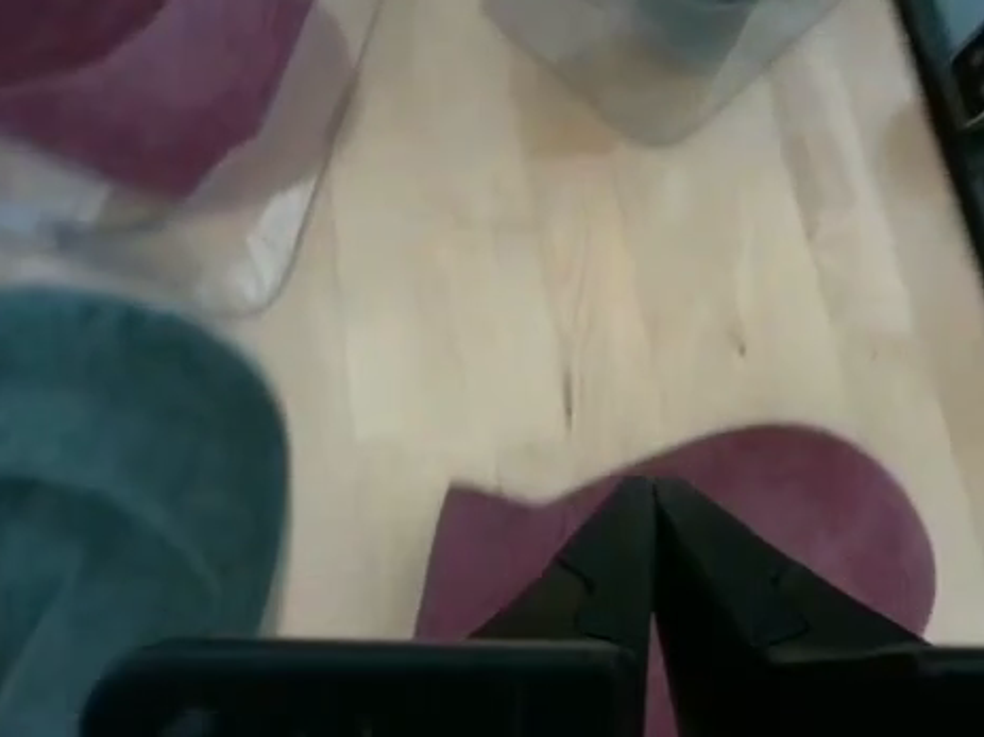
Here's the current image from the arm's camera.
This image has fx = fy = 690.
Do we move right or left to line up with the green hat located at [69, 489]?

Left

If the gripper were to line up with the maroon hat located at [532, 529], would it shift left or right?

Left

wrist cam: the maroon hat located at [532, 529] above or below the jaws' center line, how far

Down by 4.0 inches

